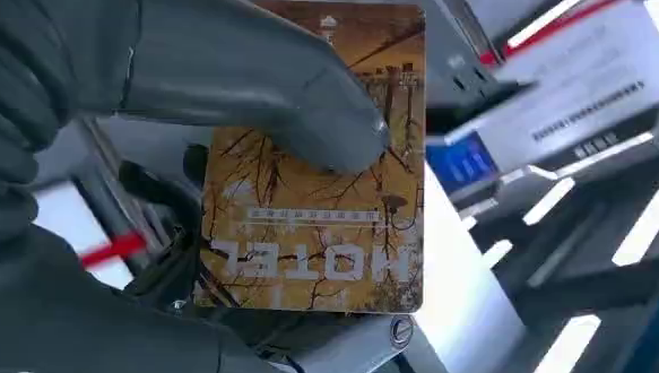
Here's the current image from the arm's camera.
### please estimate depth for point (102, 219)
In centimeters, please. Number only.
289.0

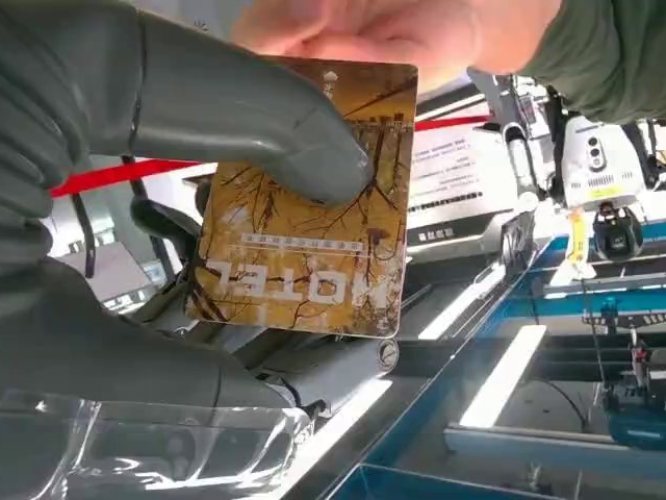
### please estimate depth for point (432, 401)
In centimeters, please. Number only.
283.8

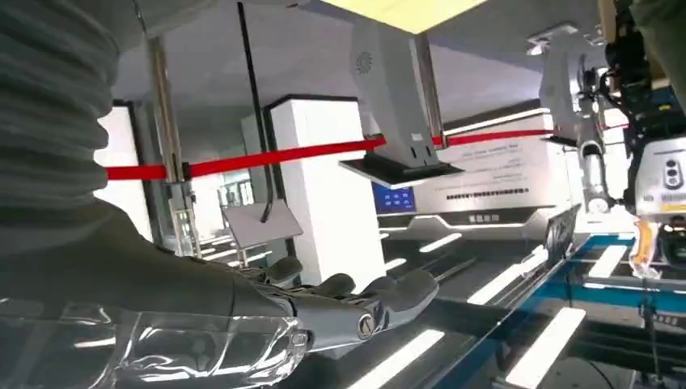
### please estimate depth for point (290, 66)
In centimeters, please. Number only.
273.0

